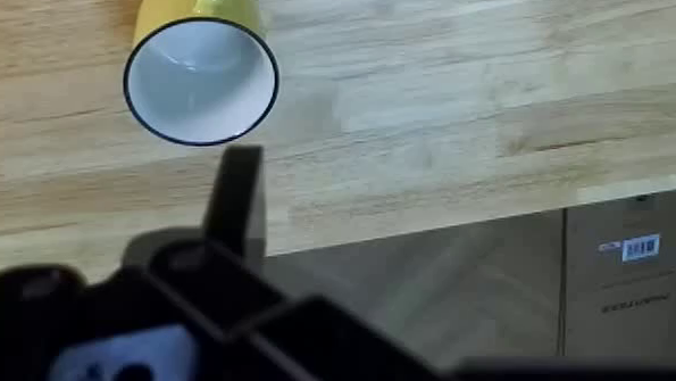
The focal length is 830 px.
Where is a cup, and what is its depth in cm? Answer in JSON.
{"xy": [201, 79], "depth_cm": 58.4}
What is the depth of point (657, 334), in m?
1.89
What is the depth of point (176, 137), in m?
0.54
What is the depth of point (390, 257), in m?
1.72
